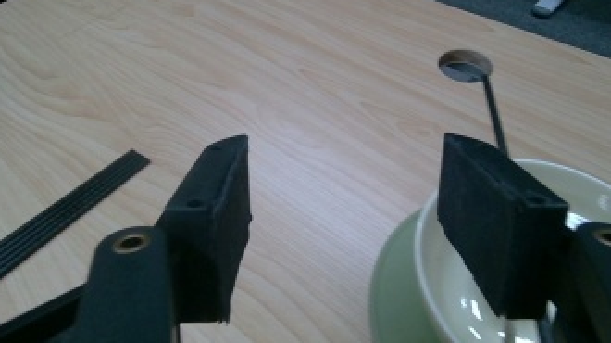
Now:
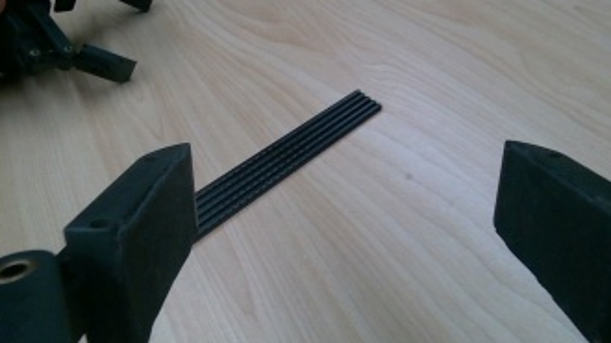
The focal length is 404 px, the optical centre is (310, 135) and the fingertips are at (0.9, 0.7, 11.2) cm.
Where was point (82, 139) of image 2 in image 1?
out of view
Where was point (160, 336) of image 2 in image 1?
out of view
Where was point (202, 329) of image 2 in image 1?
out of view
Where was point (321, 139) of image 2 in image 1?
[97, 193]
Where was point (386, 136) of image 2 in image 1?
[150, 183]
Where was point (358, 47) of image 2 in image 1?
[139, 114]
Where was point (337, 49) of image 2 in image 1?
[123, 117]
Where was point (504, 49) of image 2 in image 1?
[247, 105]
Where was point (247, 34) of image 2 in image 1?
[46, 111]
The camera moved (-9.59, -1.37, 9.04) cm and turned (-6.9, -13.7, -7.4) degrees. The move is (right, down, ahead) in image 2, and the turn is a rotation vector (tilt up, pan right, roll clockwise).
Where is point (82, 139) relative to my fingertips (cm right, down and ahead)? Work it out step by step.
Same point in image 1: out of view, so can't triangulate
Depth ≈ 29.7 cm
Right of the camera ≈ -16.9 cm
Down from the camera ≈ 0.4 cm
Offset = (right, down, depth) - fingertips = (-16.9, 0.4, 29.7) - (0.9, 0.7, 11.2) = (-17.8, -0.3, 18.5) cm
Would closing now pinch that exact spot? no
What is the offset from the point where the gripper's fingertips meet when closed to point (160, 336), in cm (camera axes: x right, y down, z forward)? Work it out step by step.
Same point in image 1: out of view, so can't triangulate
Depth ≈ 20.4 cm
Right of the camera ≈ -7.7 cm
Down from the camera ≈ 10.3 cm
Offset = (right, down, depth) - fingertips = (-7.7, 10.3, 20.4) - (0.9, 0.7, 11.2) = (-8.6, 9.6, 9.2) cm
Would closing now pinch that exact spot? no
